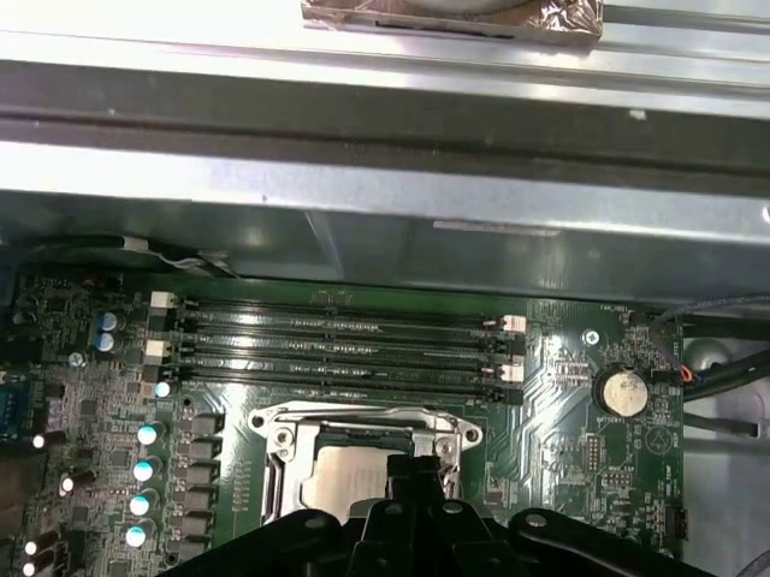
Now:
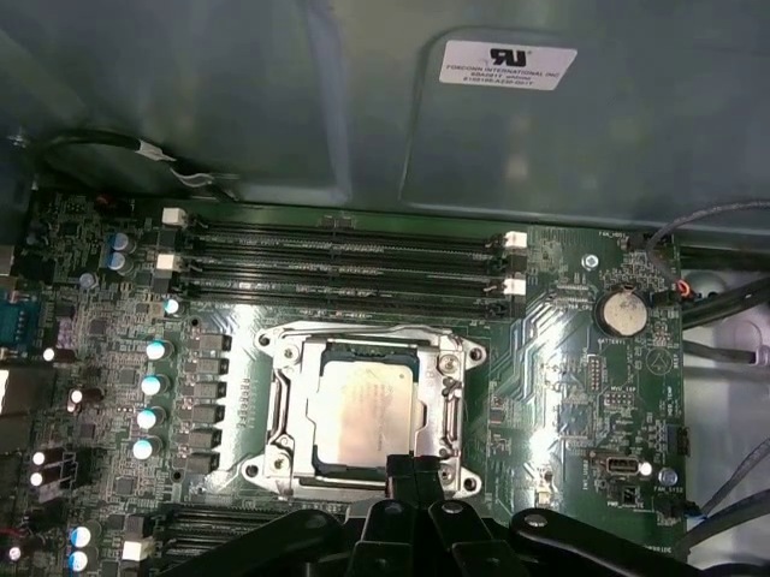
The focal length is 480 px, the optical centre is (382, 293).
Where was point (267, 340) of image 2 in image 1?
[261, 421]
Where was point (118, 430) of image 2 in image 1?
[111, 513]
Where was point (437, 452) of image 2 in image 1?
hidden
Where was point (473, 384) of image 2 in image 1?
[469, 465]
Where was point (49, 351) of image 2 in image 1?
[39, 438]
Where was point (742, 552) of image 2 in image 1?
out of view
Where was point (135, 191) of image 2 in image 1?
[123, 266]
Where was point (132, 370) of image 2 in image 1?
[125, 452]
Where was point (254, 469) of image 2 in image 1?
hidden
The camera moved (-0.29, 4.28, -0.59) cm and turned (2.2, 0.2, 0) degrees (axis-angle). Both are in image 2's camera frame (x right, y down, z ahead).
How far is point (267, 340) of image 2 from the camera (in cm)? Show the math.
In image 1: (261, 421)
Lens distortion: small
Corrected for the turn = (261, 421) rotated by (-2.2, -0.2, 0) degrees = (258, 441)
Parallax in y = 441 − 340 = 101 px
Pixels from centre = 441 − 293 = 148 px
Depth = (focal length × move down − pixels from centre × move ahead) / parallax = (480 × 4.28 − 148 × (-0.59)) / 101 = (2054.4 − (-87.32)) / 101 = 2141.72 / 101 = 21.2 cm
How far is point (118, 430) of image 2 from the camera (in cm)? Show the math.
In image 1: (111, 513)
Lens distortion: small
Corrected for the turn = (111, 513) rotated by (-2.2, -0.2, 0) degrees = (104, 536)
Parallax in y = 536 − 430 = 106 px
Pixels from centre = 536 − 293 = 243 px
Depth = (focal length × move down − pixels from centre × move ahead) / parallax = (480 × 4.28 − 243 × (-0.59)) / 106 = (2054.4 − (-143.37)) / 106 = 2197.77 / 106 = 20.7 cm
